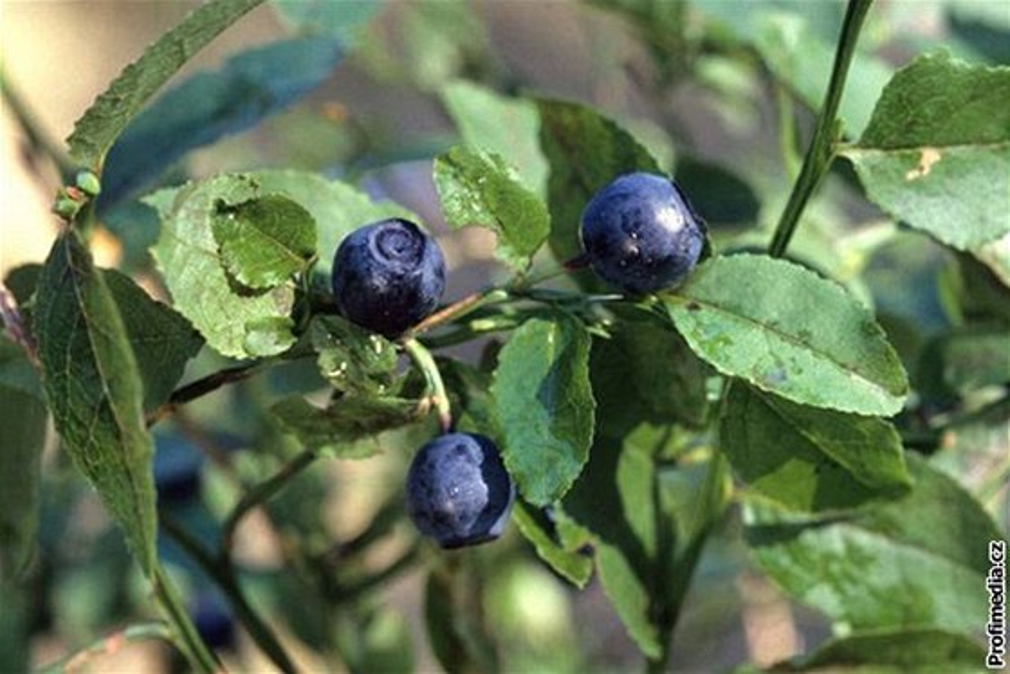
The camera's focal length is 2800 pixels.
> Say how far the green leaf at (96, 390) is from the blueberry at (641, 233). Answer in a sentence.
It's about 1.5in.
> Tell me the distance between the camera and the blueberry at (641, 233). Answer in a sentence.
It's roughly 7.2in from the lens.
> If I'm looking through this camera, how far away is the green leaf at (96, 390)? Tell me briefly.
Maybe 6.9in.
> How far off is pixel (780, 321) from pixel (825, 390)? Tell me briefly.
Around 0.2in, point to point.
> how far away is pixel (668, 363) from the camera in this shot
Answer in a sentence.
Pixel (668, 363) sits about 7.8in away.
> How far is pixel (780, 321) from me, looking through this camera? Tell me briefly.
Close to 7.3in.
